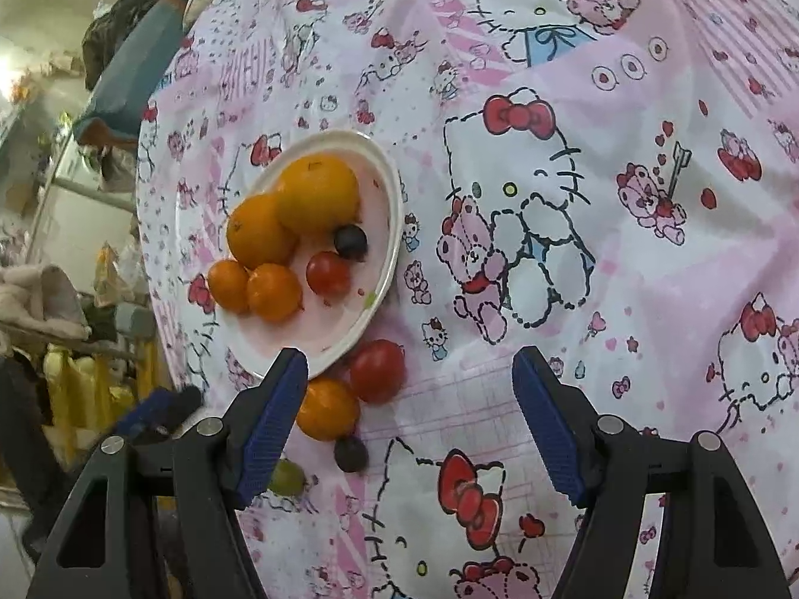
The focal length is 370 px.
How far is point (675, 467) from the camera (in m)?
0.055
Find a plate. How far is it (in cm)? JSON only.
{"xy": [323, 329], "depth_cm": 25.3}
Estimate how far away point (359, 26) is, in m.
0.329
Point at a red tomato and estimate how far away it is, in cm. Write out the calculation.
Location: (376, 369)
Opposite edges: (350, 371), (405, 371)
Apparent size = 405 - 350 = 55 px
Real size: about 3.2 cm
Depth = focal length * real size / apparent size = 370 * 3.2 / 55 = 21.5 cm
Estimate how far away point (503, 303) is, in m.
0.183
